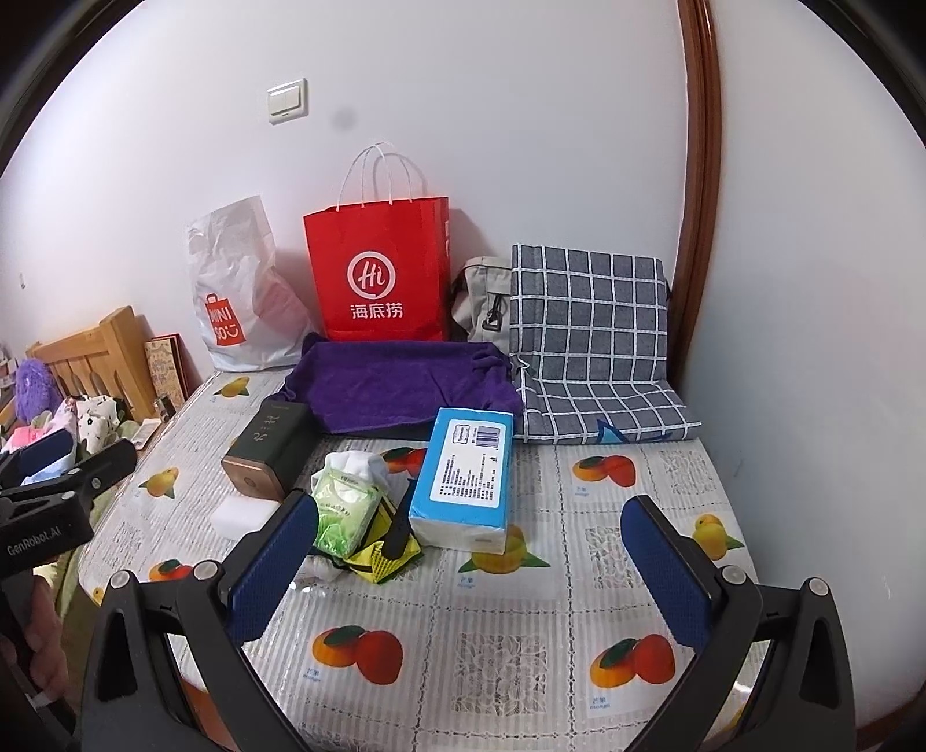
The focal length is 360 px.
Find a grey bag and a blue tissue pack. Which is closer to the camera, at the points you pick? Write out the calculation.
Grey bag: at (484, 283), depth ≈ 57.8 cm
Blue tissue pack: at (458, 510), depth ≈ 31.0 cm
Depths: 31.0 < 57.8
Answer: blue tissue pack
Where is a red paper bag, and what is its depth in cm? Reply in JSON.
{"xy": [381, 257], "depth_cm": 53.7}
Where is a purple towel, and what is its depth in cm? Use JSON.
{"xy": [358, 387], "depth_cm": 55.6}
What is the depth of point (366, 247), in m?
0.528
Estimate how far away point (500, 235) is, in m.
0.629
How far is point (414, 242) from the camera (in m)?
0.525
